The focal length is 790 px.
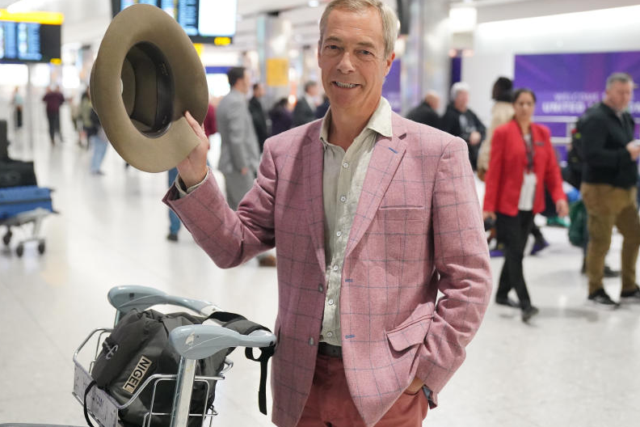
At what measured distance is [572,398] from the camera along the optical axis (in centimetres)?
419

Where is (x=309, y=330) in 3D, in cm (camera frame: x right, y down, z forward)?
(-2, 27, 181)

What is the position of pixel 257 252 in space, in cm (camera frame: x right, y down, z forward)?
(-16, 10, 203)

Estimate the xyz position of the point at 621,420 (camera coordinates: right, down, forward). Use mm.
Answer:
(1486, 1020, 3884)

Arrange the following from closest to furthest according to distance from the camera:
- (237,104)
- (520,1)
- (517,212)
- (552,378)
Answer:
(552,378) < (517,212) < (237,104) < (520,1)

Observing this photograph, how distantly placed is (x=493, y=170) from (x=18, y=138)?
2613cm

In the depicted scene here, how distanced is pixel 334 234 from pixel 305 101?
12020 millimetres

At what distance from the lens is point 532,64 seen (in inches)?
603

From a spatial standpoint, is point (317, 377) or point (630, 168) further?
point (630, 168)

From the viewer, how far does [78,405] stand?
399cm

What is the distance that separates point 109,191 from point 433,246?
39.1 feet

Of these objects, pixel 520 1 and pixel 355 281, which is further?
pixel 520 1

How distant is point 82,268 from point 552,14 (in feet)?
44.1

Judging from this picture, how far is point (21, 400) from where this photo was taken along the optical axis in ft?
13.0

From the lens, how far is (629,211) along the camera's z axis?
20.0 feet

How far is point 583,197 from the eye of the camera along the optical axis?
6.13 meters

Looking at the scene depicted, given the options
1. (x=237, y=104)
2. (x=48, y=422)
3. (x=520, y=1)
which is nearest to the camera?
(x=48, y=422)

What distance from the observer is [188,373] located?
1818 mm

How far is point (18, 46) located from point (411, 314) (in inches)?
551

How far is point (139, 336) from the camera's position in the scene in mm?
1952

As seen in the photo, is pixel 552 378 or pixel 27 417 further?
pixel 552 378

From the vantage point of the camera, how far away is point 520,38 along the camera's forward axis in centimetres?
1800

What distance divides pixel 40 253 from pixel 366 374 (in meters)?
6.70
